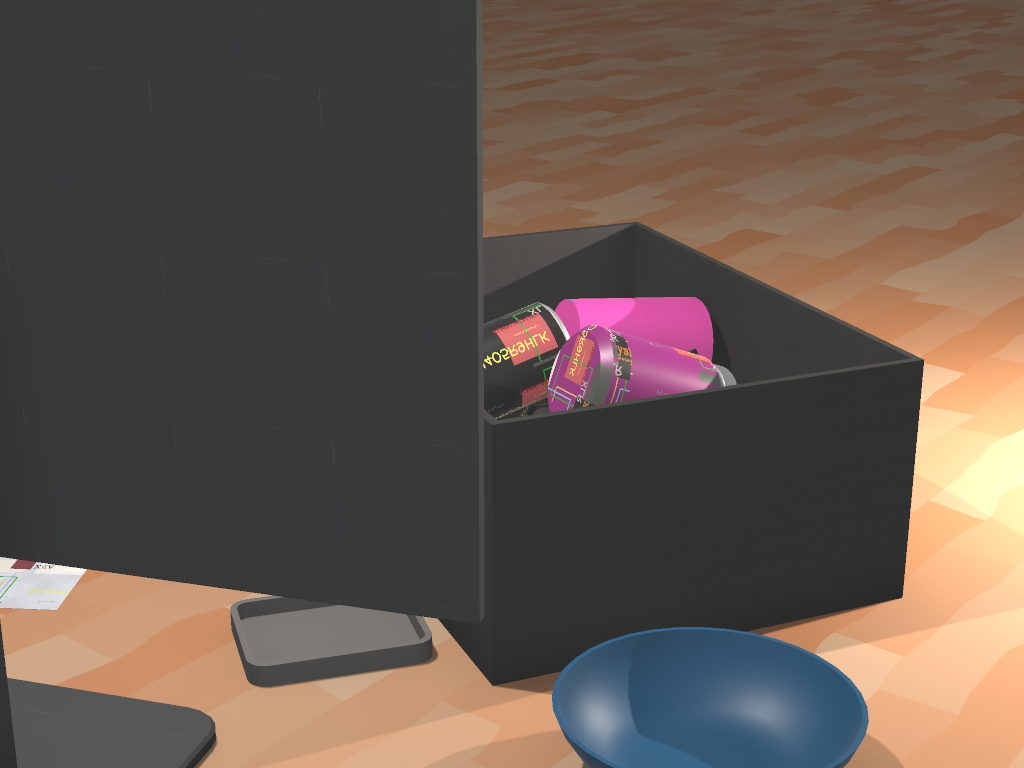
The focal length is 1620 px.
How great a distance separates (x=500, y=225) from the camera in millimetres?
2076

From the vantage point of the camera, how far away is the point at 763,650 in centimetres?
95.2

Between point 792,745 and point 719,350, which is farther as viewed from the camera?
point 719,350

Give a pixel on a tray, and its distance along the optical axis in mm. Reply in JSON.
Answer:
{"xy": [322, 640], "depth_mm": 1034}

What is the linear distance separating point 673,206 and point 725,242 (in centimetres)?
19.7

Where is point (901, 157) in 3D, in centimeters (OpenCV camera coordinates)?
(59.7, -34.7, 248.6)

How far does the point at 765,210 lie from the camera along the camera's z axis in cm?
215.6

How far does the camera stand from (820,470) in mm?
1035

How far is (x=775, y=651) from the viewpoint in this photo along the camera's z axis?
3.112 ft

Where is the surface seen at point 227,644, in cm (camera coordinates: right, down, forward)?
(-18.1, 16.6, 103.5)

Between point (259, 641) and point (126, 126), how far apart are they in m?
0.409

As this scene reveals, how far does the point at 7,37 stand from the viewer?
73.8 cm

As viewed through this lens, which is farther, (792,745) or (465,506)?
(792,745)

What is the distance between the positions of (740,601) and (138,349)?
1.478ft

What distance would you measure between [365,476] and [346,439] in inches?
0.78

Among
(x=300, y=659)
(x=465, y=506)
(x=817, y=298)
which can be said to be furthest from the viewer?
(x=817, y=298)

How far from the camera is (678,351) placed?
1106 millimetres

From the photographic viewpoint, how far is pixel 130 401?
0.783 meters
